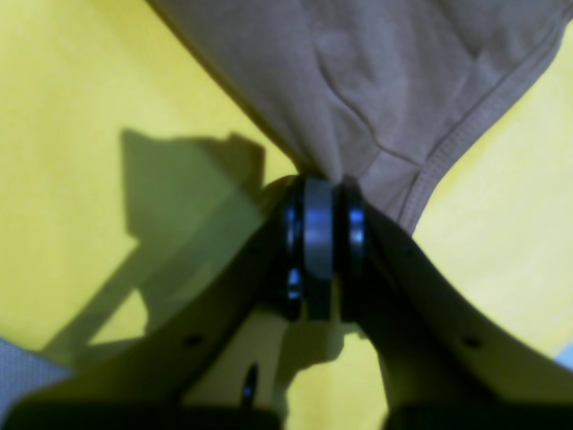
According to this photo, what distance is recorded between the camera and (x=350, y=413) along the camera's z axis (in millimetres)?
189

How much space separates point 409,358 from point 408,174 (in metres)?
0.072

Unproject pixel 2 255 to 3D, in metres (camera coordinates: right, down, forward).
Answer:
(-0.077, 0.011, 0.105)

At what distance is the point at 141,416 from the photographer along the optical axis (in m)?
0.039

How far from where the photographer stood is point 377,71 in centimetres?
10.5

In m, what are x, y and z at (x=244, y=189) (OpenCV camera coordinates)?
(-0.013, -0.008, 0.116)

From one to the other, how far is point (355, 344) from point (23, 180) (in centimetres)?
14.1

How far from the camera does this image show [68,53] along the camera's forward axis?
3.49 inches

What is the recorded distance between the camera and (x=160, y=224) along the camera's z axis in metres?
0.114

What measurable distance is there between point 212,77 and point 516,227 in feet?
0.506

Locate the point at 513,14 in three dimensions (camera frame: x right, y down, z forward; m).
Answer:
(0.077, -0.068, 0.109)

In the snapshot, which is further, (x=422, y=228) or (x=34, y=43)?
(x=422, y=228)

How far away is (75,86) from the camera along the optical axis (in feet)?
0.300

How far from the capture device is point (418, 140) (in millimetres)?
118

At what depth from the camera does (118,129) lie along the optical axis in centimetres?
9.9

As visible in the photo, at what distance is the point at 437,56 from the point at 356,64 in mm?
28

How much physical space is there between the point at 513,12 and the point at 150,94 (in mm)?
119

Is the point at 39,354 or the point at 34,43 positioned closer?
the point at 34,43

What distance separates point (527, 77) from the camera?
0.123 m

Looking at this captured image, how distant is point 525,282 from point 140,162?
0.202 m

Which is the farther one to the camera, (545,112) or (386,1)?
(545,112)
